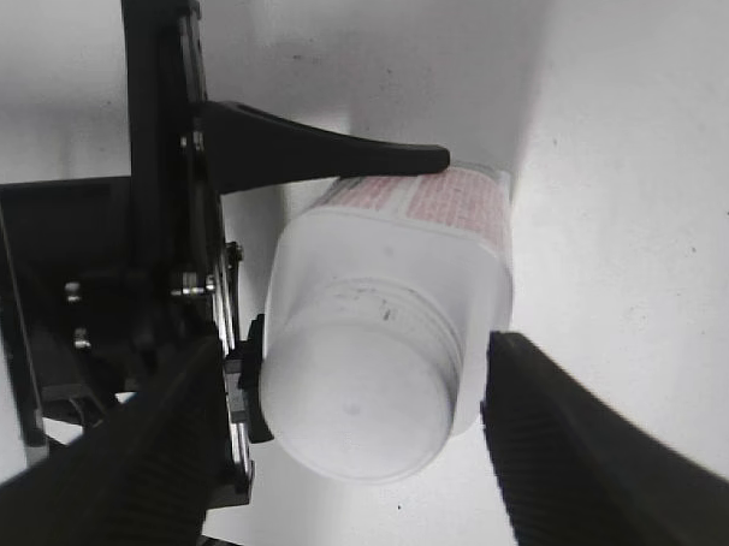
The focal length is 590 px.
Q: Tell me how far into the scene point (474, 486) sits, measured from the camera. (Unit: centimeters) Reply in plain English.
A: Along the camera's viewing axis, point (474, 486) is 27.0 cm out.
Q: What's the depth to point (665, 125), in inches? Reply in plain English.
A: Along the camera's viewing axis, point (665, 125) is 7.5 in out.
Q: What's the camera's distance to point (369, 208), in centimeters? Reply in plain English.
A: In camera coordinates, point (369, 208) has a depth of 13.2 cm.
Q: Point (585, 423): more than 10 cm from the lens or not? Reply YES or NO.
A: NO
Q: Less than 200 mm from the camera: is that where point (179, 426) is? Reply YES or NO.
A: YES
